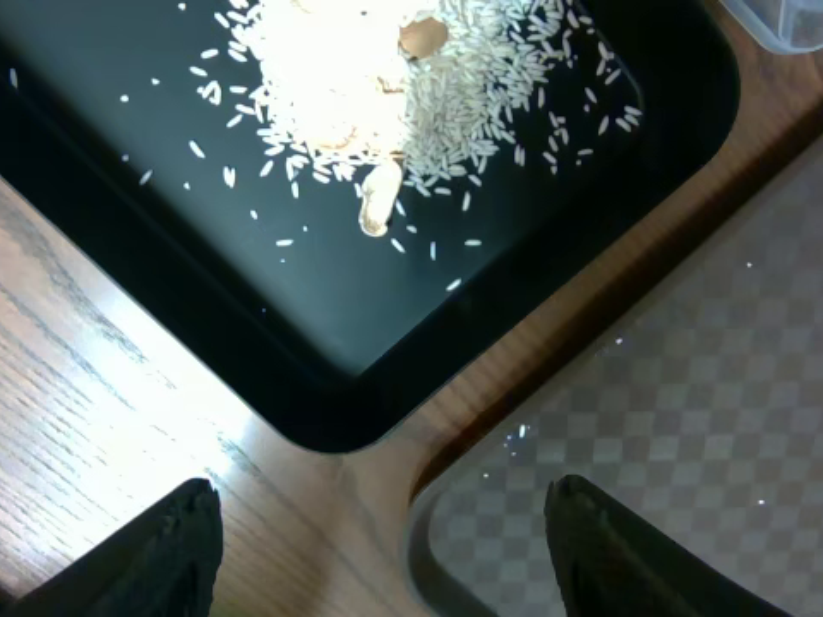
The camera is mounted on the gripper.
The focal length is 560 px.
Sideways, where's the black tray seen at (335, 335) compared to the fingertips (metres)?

Left: 0.017 m.

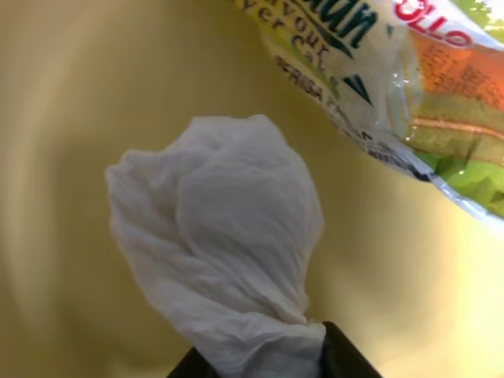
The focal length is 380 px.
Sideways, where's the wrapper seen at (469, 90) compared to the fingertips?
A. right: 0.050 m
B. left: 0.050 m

A

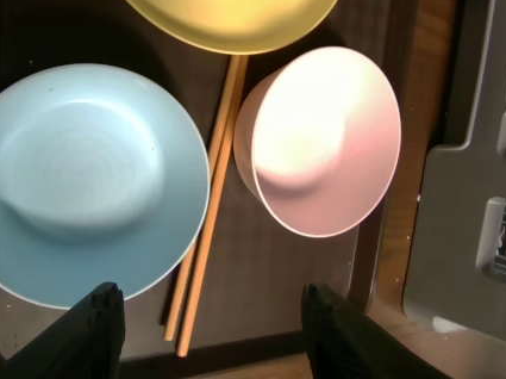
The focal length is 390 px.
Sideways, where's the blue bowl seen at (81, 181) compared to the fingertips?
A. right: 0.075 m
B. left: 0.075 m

B

